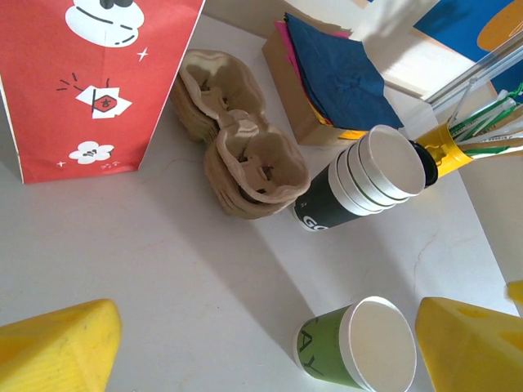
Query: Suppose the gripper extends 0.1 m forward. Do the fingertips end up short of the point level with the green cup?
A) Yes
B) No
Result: A
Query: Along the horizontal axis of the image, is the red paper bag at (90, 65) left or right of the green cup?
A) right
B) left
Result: B
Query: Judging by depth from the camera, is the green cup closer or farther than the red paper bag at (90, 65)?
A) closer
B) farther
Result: B
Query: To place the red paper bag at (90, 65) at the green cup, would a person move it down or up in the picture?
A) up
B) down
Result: B
